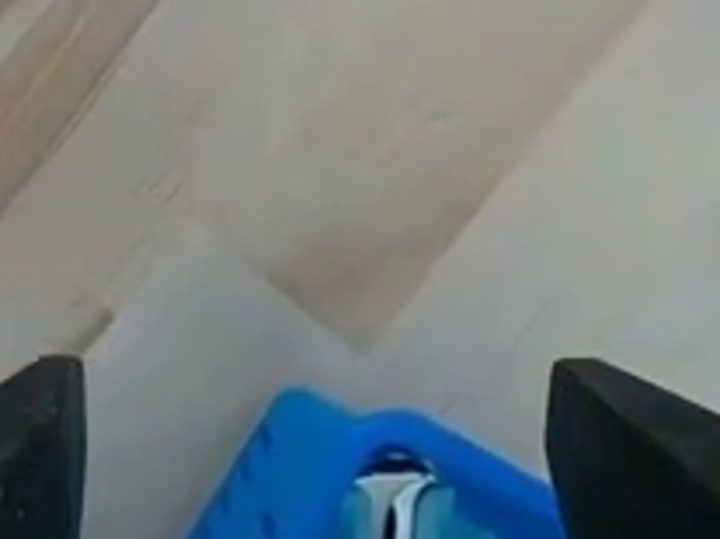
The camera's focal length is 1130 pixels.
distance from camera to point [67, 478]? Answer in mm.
94 mm
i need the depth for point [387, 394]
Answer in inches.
9.2 in
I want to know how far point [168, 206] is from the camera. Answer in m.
0.205 m
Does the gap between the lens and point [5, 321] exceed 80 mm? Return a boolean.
true
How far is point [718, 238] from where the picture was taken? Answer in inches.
10.1 in
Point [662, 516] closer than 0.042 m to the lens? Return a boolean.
false
